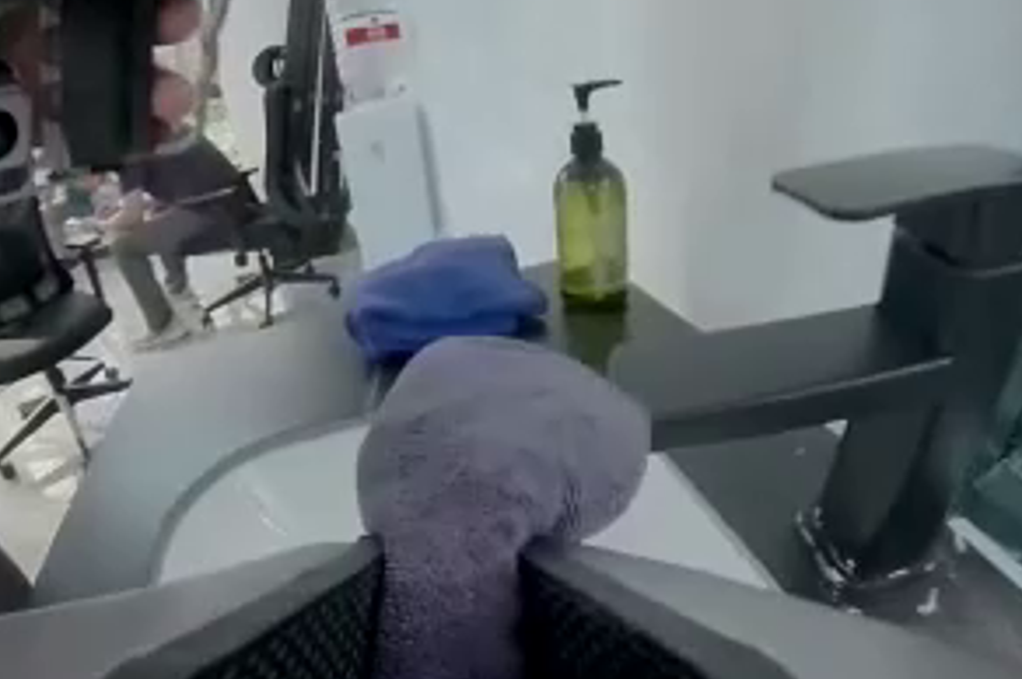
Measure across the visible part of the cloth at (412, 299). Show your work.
Physical span ≈ 15.0 cm
Edge pixels: (348, 312), (523, 277)
Span in pixels = √((523 - 348)² + (312 - 277)²) = 178 px
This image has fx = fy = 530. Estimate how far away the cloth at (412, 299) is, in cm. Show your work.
Distance from the camera = focal length × physical span / span in pixels = 530 × 15.0 / 178 = 44.7 cm
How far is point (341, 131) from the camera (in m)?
1.751
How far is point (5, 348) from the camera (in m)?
1.352
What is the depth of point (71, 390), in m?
1.588
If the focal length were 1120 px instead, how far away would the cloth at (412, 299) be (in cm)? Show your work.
Distance from the camera = focal length × physical span / span in pixels = 1120 × 15.0 / 178 = 94.4 cm
